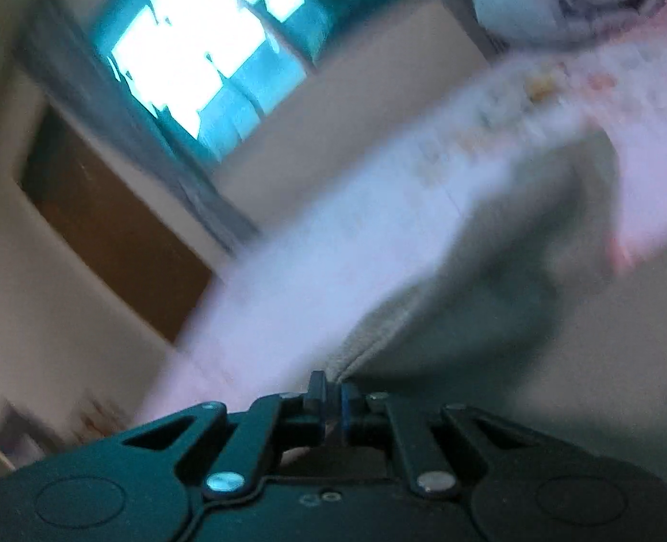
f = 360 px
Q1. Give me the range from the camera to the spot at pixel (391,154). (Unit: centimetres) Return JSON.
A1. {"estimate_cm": 97.3}

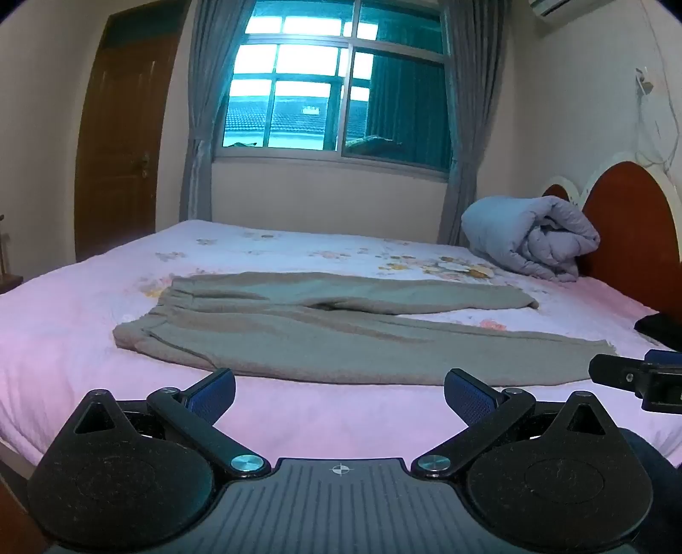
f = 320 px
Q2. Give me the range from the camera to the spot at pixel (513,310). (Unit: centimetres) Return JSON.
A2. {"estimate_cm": 66.0}

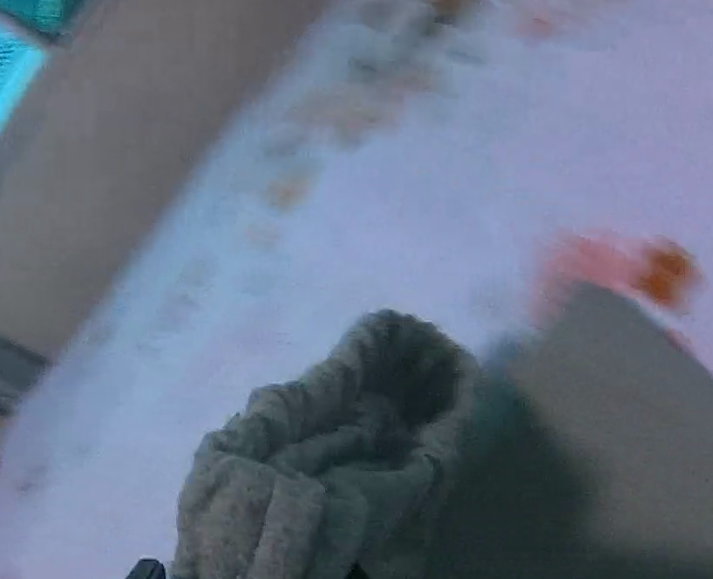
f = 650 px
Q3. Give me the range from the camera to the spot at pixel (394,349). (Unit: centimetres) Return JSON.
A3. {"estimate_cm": 16.5}

